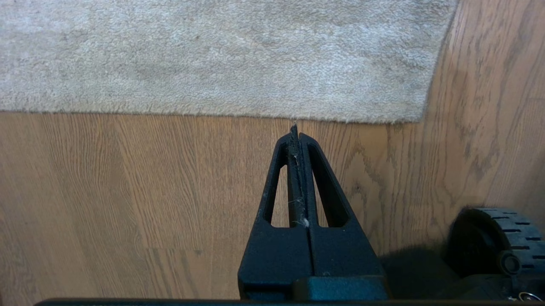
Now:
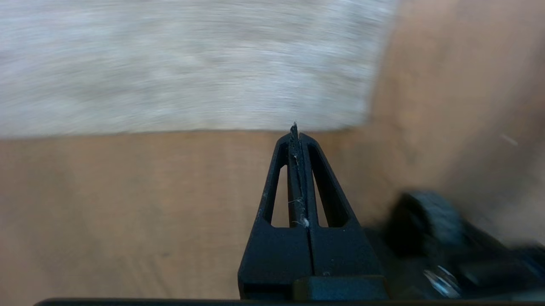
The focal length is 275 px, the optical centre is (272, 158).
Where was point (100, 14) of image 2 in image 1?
out of view
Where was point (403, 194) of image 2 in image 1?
[466, 209]
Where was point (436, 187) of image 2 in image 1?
[508, 204]
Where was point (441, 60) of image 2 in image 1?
[515, 49]
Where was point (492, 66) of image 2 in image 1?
out of view
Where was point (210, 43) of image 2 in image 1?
[264, 25]
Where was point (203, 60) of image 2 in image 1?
[256, 41]
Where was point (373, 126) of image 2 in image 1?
[431, 124]
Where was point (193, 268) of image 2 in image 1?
[225, 271]
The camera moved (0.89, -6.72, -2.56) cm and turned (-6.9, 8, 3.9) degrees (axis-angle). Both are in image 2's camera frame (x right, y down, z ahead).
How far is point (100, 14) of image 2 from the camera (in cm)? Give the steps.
Same point in image 1: out of view, so can't triangulate
Depth by eye ≈ 32.8 cm
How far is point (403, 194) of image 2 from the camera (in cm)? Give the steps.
Same point in image 1: (466, 209)
Lens distortion: small
With the camera's turn undone = (466, 209) rotated by (6.9, -8, -3.9) degrees = (413, 162)
Shift in y = 162 - 194 = -32 px
Pixels from centre = 162 - 158 = 4 px
Depth = (focal length * move down - pixels from centre * move ahead) / shift = (275 * (-6.72) - 4 * (-2.56)) / (-32) = (-1848 - (-10.24)) / (-32) = -1837.76 / (-32) = 57.4 cm
